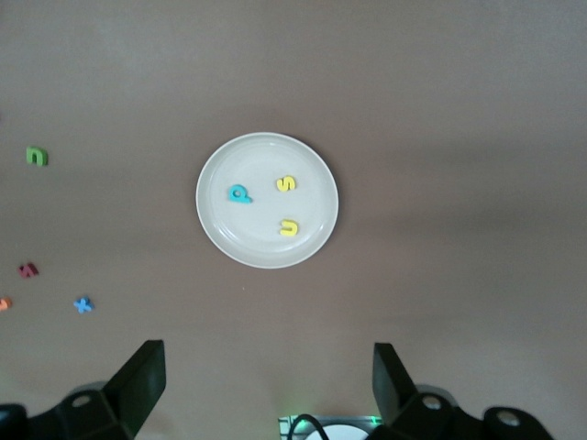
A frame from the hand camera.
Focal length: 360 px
Input: Planning a pinch grasp on the beige plate seen at (267, 246): how wide is it? Answer in millimetres. Format: JSON
Output: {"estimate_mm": 200}
Input: I want to know how far the beige plate seen at (267, 246) is from the camera. Answer in millimetres. Format: JSON
Output: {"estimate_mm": 539}
